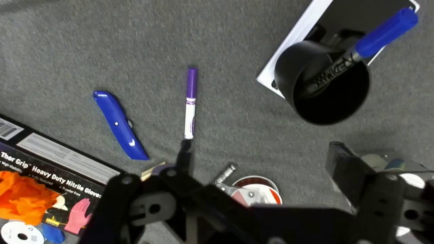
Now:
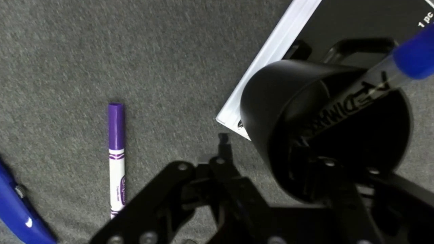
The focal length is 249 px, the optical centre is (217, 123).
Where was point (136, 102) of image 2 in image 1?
[205, 67]
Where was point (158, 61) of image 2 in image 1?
[220, 39]
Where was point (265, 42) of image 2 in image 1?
[293, 26]
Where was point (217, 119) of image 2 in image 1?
[257, 79]
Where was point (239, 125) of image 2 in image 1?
[272, 83]
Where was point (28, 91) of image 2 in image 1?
[138, 59]
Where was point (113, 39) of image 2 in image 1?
[193, 25]
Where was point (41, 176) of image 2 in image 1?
[141, 115]
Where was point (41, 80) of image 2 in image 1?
[147, 52]
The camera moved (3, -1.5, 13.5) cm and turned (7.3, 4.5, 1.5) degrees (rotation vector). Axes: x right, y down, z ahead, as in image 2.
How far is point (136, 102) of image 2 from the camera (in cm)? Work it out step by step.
Same point in image 1: (205, 67)
Lens distortion: small
Corrected for the turn = (205, 67) rotated by (-7.3, -4.5, -1.5) degrees = (185, 100)
Disparity in x = 185 - 136 = 49 px
Pixels from centre = 185 - 217 = -32 px
Depth = (focal length * move right - pixels from centre * move ahead) / disparity = (249 * 3 - (-32) * 13.5) / 49 = (747 - (-432)) / 49 = 1179 / 49 = 24.1 cm
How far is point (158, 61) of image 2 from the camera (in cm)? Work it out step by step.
Same point in image 1: (220, 39)
Lens distortion: small
Corrected for the turn = (220, 39) rotated by (-7.3, -4.5, -1.5) degrees = (199, 73)
Disparity in x = 199 - 158 = 41 px
Pixels from centre = 199 - 217 = -18 px
Depth = (focal length * move right - pixels from centre * move ahead) / disparity = (249 * 3 - (-18) * 13.5) / 41 = (747 - (-243)) / 41 = 990 / 41 = 24.1 cm
